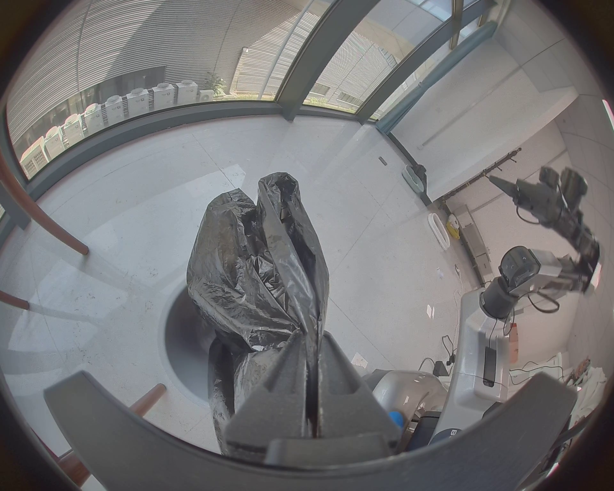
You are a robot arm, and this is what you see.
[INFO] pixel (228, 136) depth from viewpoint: 64.2 cm
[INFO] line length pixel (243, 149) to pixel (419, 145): 286.8 cm
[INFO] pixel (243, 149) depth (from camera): 65.6 cm
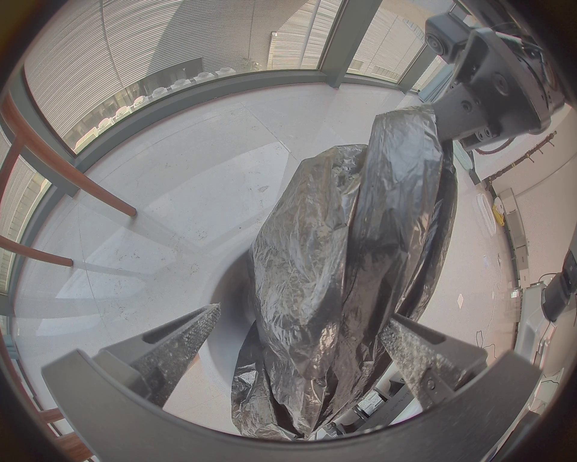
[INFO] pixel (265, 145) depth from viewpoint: 49.6 cm
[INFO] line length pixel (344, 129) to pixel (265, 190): 51.9 cm
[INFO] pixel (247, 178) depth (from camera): 44.5 cm
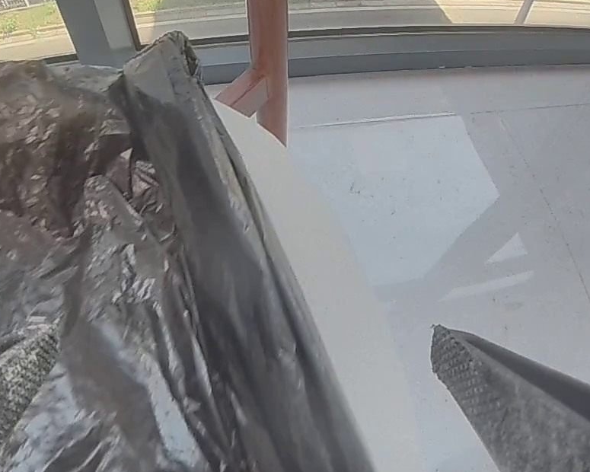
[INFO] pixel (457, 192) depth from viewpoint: 72.2 cm
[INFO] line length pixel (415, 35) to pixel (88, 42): 70.9 cm
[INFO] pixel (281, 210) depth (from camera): 18.0 cm
